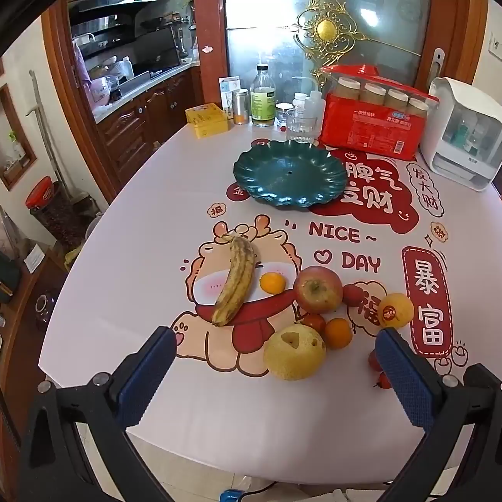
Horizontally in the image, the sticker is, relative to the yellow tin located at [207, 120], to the right.
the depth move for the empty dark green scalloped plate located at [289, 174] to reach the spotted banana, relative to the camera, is closer
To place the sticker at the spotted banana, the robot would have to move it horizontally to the left in the image.
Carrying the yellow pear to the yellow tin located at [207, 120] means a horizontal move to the left in the frame.
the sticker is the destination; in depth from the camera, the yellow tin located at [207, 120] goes closer
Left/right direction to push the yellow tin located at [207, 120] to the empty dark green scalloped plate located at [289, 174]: right.
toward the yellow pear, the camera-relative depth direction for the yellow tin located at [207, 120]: closer
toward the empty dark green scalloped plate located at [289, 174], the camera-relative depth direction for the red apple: farther
